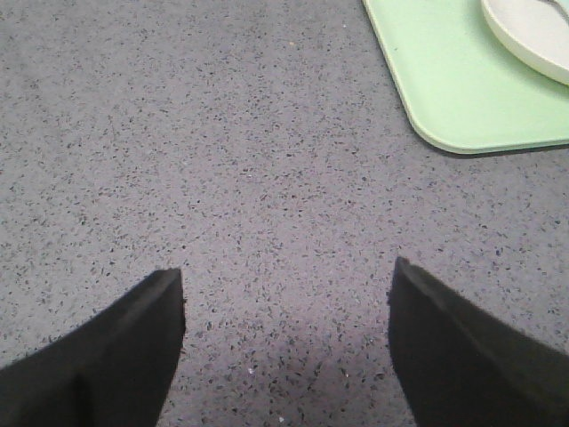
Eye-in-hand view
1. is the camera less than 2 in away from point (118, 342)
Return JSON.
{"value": false}
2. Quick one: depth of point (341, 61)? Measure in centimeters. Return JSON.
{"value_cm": 35.2}
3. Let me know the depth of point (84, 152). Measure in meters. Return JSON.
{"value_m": 0.298}
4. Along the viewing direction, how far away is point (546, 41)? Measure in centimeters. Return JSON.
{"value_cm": 35.9}
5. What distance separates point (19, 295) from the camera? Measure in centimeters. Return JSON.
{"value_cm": 24.2}
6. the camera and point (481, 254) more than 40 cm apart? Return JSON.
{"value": false}
